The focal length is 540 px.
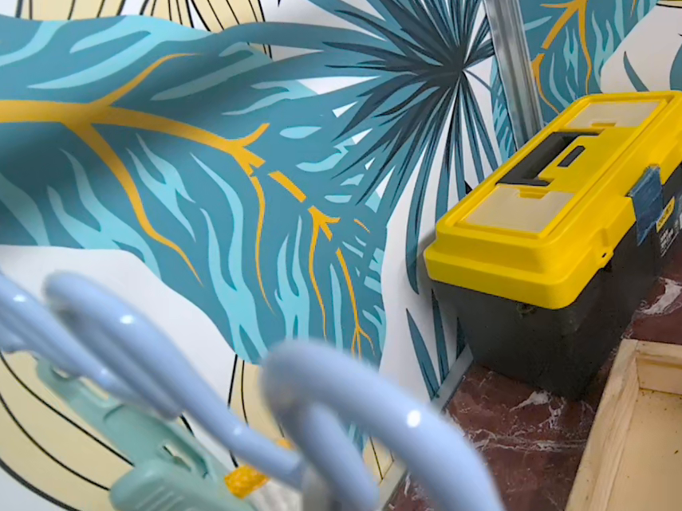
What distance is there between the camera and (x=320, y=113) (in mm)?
509

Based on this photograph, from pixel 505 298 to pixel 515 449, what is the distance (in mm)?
142

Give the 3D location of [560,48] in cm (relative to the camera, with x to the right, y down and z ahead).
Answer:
(30.0, -26.4, 68.4)

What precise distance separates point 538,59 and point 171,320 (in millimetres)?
579

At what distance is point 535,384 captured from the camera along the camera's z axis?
545 millimetres

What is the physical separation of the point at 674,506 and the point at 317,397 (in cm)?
45.2

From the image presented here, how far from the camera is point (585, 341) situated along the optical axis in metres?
0.470

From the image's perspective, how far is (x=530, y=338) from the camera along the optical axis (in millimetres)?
495

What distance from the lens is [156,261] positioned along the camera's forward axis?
0.407m

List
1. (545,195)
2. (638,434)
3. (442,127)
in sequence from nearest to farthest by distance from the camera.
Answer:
(638,434)
(545,195)
(442,127)

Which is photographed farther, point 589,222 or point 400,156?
point 400,156

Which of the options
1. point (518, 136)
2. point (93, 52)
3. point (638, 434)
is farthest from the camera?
point (518, 136)

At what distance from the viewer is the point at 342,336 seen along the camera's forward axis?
53.3 cm

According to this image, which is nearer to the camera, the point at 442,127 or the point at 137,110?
the point at 137,110

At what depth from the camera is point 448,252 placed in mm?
530

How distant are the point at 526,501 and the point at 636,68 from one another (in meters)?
0.519

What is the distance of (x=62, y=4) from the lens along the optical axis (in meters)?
0.365

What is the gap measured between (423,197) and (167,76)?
304mm

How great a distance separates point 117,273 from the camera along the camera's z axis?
1.277 feet

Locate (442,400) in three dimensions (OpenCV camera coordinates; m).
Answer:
(0.124, 0.162, 0.622)

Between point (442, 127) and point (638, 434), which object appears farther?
point (442, 127)

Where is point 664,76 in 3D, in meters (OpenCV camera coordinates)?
(0.411, -0.215, 0.615)

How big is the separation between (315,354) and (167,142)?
375 mm
